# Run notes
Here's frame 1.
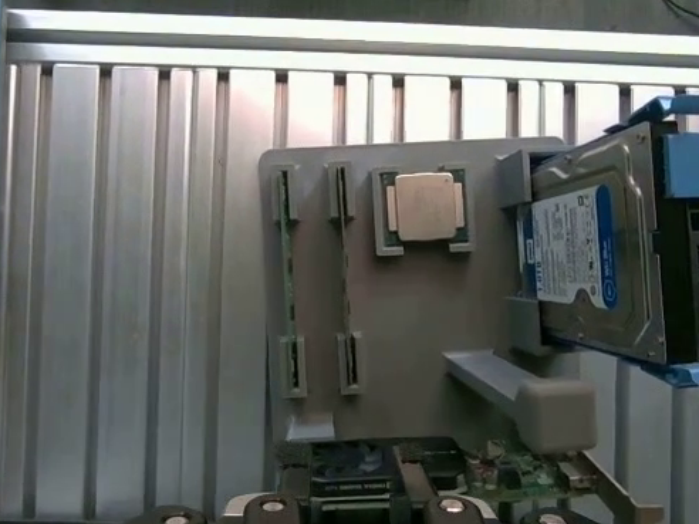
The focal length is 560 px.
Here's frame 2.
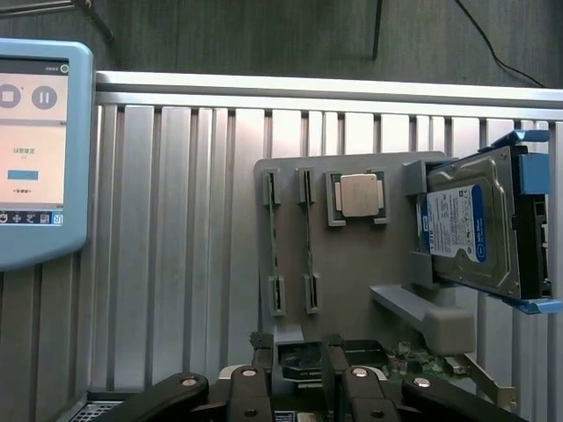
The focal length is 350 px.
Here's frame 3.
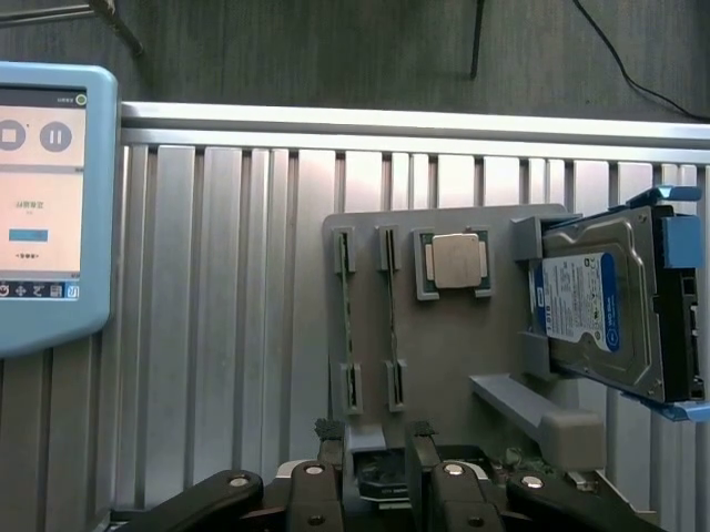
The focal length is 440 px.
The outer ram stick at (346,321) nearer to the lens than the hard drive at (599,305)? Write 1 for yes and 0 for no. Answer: 0
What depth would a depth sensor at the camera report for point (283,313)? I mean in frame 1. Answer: around 14.2 in
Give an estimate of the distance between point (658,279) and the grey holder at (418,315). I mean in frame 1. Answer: around 6.5 in
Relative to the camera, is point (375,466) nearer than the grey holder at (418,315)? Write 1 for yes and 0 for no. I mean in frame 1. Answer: 1
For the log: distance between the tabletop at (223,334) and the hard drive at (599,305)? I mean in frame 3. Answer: around 11.0 in
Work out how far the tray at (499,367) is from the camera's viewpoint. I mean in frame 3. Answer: around 14.3 in
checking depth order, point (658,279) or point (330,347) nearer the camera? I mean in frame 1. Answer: point (658,279)
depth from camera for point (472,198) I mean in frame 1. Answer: around 14.6 in
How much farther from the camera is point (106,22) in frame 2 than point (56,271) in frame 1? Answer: 33.9 in
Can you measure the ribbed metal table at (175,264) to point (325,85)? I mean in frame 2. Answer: around 9.9 in
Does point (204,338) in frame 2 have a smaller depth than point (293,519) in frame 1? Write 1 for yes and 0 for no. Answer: 0
